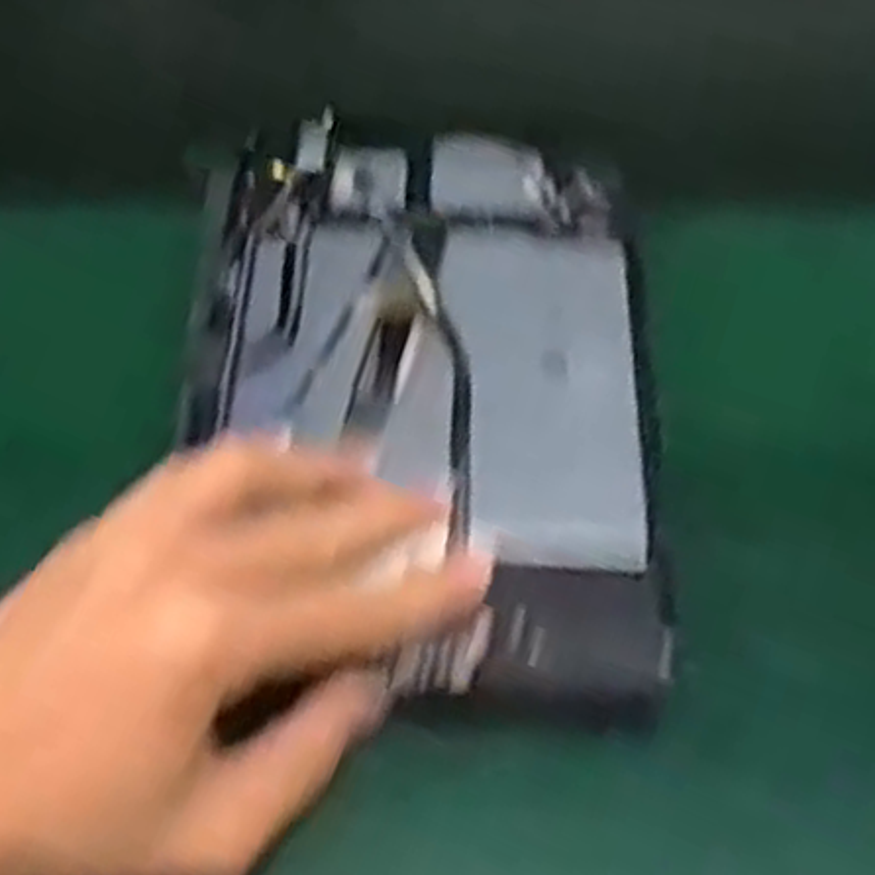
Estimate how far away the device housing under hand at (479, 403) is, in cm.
48.5
